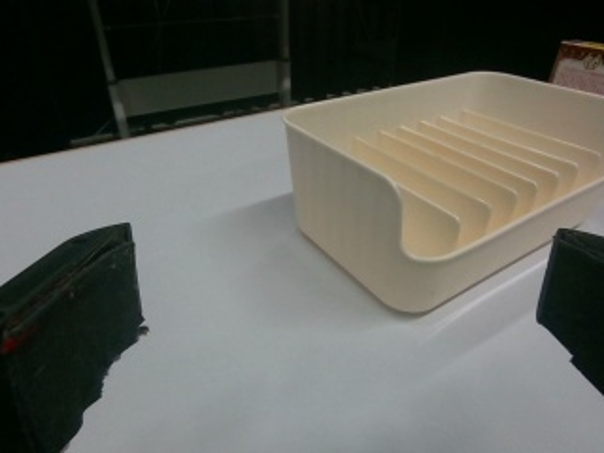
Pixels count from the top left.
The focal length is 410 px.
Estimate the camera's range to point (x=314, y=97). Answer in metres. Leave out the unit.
2.190
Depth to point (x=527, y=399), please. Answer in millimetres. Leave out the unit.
205
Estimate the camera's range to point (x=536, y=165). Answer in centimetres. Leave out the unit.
31.7
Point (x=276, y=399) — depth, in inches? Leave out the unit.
8.1
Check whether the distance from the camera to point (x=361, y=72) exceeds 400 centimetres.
nope
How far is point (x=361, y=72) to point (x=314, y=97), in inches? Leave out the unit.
11.7
